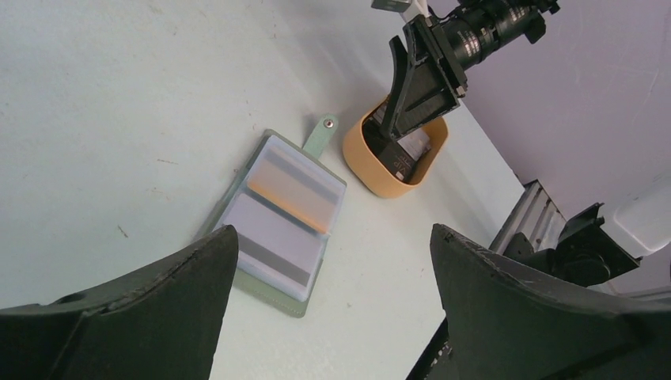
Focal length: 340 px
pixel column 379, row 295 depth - 34.0 centimetres
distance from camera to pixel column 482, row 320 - 9.6 centimetres
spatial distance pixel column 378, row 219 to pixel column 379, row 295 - 8.7 centimetres
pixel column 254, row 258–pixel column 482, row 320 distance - 20.6 centimetres
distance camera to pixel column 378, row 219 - 38.8 centimetres
